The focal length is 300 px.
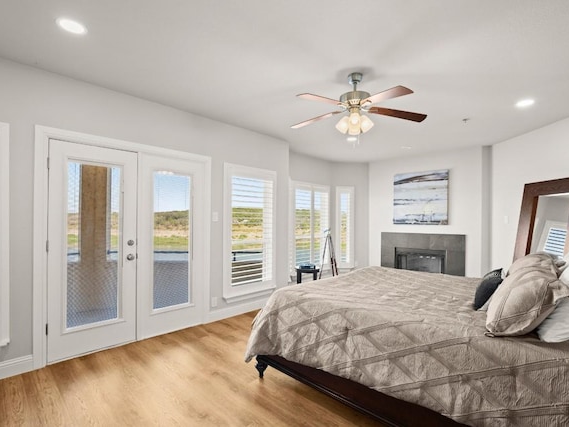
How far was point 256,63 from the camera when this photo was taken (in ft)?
8.25

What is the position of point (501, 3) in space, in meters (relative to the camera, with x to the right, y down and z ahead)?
(1.27, -1.23, 1.78)

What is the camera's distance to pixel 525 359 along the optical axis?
151 centimetres

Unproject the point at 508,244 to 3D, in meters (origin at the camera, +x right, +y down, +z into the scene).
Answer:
(3.40, 0.47, 4.60)

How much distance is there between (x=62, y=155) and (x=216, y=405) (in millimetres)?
2537

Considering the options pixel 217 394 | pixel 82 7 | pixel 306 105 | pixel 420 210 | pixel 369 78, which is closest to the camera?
pixel 82 7

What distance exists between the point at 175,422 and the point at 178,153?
8.78 ft

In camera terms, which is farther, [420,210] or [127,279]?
[420,210]

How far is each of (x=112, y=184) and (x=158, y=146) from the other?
0.66 meters

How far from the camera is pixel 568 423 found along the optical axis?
1.39 metres

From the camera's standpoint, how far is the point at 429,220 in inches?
221

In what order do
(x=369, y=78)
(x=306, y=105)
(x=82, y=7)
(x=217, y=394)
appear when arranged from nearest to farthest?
(x=82, y=7) < (x=217, y=394) < (x=369, y=78) < (x=306, y=105)

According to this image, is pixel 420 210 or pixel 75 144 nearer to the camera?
pixel 75 144

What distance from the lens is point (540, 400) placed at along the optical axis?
4.76 feet

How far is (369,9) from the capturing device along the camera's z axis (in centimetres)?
184

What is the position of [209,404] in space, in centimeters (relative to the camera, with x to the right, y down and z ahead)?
(-54, 137, 218)

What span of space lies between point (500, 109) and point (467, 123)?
51 cm

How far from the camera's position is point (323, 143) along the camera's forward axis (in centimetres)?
505

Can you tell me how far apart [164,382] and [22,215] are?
1849mm

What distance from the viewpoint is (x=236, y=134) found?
4221 millimetres

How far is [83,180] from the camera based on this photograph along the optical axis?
291 centimetres

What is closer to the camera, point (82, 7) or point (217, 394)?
point (82, 7)

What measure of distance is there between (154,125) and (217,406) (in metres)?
2.85
